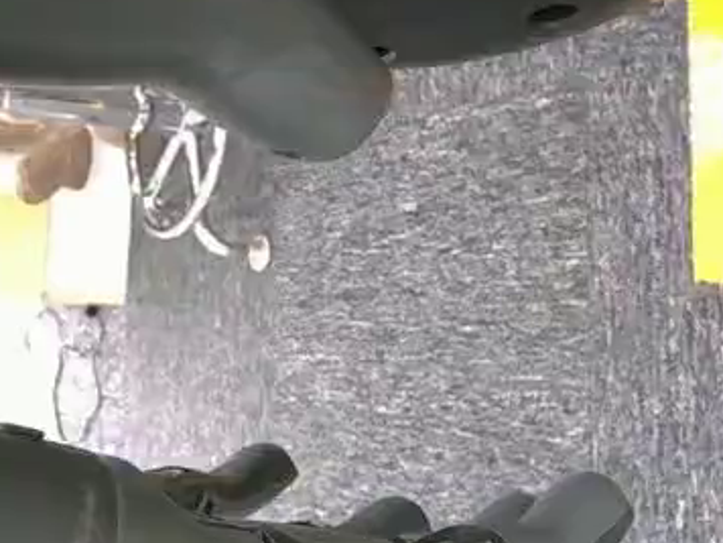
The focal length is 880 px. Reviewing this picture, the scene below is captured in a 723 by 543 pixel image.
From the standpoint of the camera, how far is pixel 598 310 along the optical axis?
2.653ft

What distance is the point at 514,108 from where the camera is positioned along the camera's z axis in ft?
3.029

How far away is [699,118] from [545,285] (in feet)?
0.725

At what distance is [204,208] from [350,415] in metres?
0.559

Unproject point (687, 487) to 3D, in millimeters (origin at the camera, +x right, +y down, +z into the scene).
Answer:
(270, 178, 718)

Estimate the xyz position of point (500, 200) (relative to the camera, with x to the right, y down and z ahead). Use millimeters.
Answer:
(148, -76, 932)

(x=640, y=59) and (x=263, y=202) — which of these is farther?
(x=263, y=202)

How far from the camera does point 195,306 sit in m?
1.515

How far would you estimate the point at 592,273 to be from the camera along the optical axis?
2.685 ft

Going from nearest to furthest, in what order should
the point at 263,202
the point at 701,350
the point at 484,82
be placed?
1. the point at 701,350
2. the point at 484,82
3. the point at 263,202

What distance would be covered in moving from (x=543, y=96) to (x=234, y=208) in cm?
67.0

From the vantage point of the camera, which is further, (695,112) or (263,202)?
(263,202)

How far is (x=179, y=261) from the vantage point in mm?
1593

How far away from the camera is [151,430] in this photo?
1.639 metres

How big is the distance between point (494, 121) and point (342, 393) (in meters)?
0.408

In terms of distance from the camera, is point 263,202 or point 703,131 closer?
point 703,131

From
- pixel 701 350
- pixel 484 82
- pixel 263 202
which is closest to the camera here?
pixel 701 350

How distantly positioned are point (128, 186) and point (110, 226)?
0.102m

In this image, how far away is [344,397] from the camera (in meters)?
1.135

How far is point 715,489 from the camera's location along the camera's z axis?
2.286ft

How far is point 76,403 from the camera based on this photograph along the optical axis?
1.993 meters

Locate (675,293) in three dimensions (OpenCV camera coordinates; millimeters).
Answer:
(268, 19, 741)

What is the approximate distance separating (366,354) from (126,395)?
81.3 centimetres
